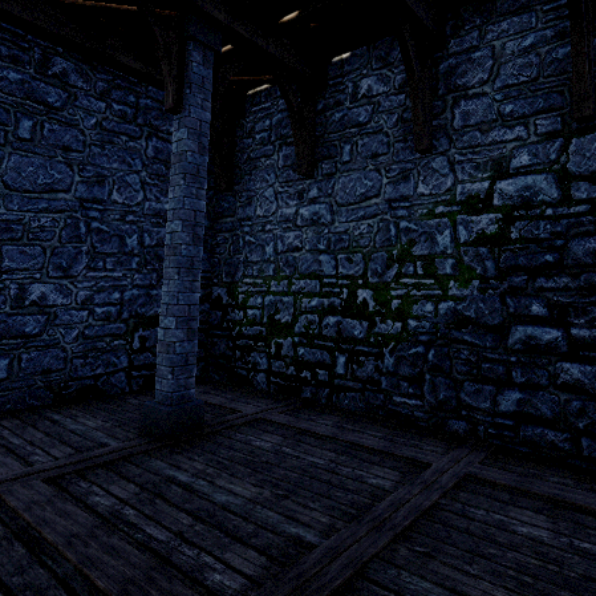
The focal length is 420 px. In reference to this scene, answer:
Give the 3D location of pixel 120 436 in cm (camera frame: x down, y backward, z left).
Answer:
(163, -564, 211)

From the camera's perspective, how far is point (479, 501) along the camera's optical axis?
149 inches

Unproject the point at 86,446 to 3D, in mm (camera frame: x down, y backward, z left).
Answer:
(1625, -5285, 2328)

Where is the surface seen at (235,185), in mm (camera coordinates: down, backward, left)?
(-2402, -8868, 1261)

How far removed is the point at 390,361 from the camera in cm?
631

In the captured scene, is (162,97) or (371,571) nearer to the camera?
(371,571)

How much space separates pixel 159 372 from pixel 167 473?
4.79 ft

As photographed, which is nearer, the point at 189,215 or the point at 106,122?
the point at 189,215

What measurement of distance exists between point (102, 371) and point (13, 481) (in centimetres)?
351

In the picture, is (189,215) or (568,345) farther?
(189,215)

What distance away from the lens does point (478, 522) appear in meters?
3.45

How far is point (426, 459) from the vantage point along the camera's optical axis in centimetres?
466

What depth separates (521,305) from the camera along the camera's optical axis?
5001 millimetres

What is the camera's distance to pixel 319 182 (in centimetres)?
732

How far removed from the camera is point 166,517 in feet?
12.1

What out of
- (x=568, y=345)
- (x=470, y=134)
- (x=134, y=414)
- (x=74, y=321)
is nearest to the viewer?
(x=568, y=345)

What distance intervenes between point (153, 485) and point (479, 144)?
5.48 metres

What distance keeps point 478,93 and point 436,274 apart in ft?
8.46

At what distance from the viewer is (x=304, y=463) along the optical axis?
4.71m

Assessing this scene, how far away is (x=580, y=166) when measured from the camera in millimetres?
4571

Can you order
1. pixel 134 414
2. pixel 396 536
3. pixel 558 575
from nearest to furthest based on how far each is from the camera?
1. pixel 558 575
2. pixel 396 536
3. pixel 134 414

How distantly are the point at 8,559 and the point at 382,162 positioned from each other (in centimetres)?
596

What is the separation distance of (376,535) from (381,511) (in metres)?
0.36
